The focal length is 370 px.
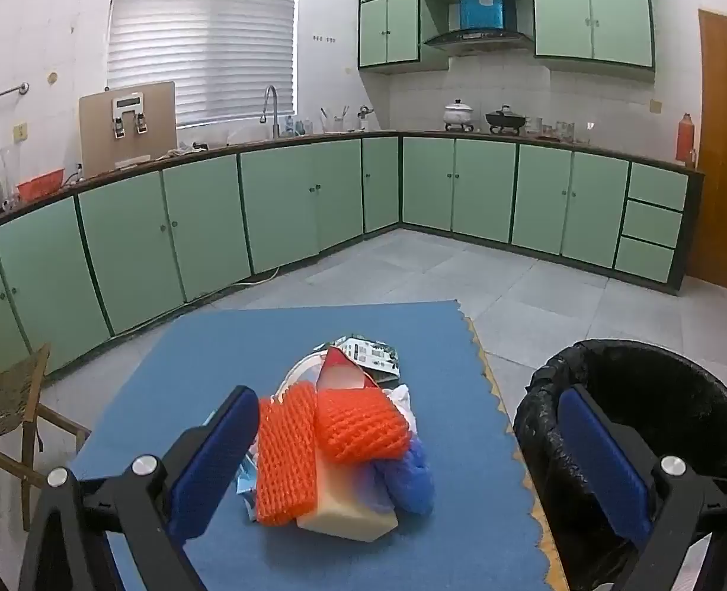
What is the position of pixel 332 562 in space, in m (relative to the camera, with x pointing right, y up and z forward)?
(-0.036, -0.234, 0.256)

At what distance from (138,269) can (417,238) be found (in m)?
1.918

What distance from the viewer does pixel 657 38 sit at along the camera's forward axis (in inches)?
55.24

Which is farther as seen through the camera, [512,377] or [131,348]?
[131,348]

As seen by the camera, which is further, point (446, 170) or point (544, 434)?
point (446, 170)

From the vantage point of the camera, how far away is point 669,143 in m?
1.686

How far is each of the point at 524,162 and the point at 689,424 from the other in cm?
206.4

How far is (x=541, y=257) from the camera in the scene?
7.283ft

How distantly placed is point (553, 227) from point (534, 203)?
20.5 cm

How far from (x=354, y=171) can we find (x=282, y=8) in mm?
1459

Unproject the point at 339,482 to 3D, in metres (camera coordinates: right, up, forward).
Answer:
(-0.023, -0.147, 0.261)

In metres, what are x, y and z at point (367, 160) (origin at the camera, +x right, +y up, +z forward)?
(0.009, 0.949, 2.441)

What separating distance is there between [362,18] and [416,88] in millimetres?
854

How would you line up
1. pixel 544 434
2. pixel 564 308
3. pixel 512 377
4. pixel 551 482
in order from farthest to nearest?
1. pixel 564 308
2. pixel 512 377
3. pixel 544 434
4. pixel 551 482

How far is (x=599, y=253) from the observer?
1.915 metres

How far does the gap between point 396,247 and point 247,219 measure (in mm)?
1084

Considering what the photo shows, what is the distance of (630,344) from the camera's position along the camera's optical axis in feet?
1.514

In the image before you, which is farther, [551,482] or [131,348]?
[131,348]

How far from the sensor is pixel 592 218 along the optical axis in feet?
6.149

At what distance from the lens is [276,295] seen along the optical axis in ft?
6.328

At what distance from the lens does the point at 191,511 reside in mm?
69

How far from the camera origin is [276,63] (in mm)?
2222

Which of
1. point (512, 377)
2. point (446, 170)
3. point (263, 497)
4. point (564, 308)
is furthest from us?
point (446, 170)
